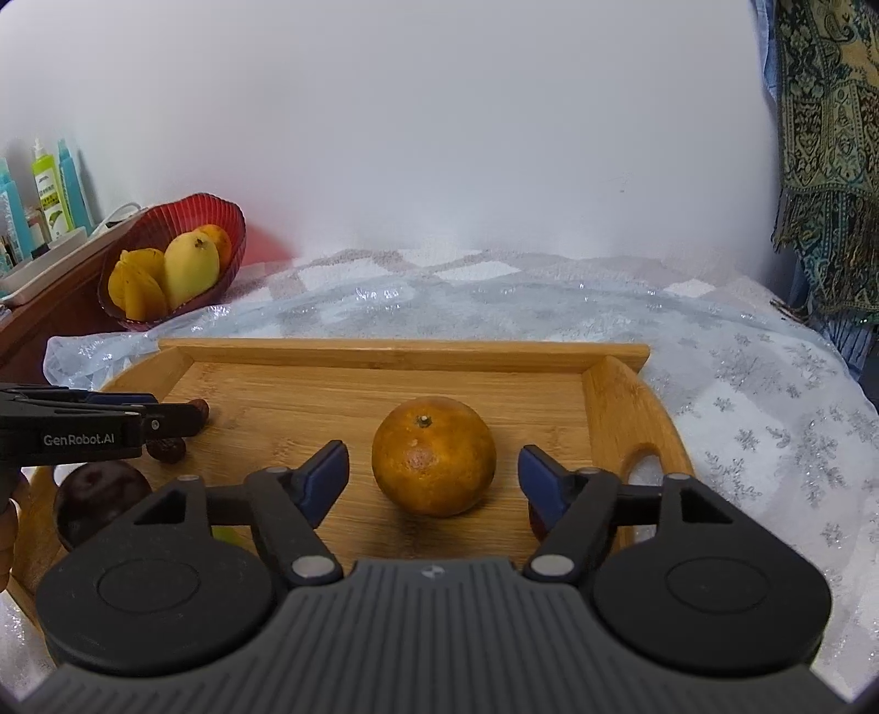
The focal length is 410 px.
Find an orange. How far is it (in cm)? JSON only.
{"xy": [434, 457], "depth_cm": 15.4}
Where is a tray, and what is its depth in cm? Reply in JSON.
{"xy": [279, 397], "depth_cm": 25.7}
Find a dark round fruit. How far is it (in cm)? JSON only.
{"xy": [169, 450], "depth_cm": 20.8}
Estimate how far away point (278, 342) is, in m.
0.285
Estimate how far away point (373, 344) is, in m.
0.269
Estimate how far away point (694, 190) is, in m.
0.430
